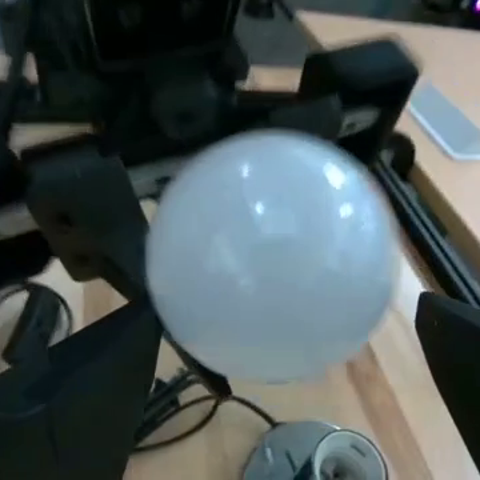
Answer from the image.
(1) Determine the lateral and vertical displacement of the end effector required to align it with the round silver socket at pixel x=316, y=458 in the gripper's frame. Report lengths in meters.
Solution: The gripper should go 0.018 m to the right and 0.124 m down.
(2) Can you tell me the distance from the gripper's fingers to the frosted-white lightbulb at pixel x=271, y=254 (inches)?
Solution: I'd put it at 0.9 in.
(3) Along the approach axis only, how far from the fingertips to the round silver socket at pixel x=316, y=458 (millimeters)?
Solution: About 69 mm, forward only.
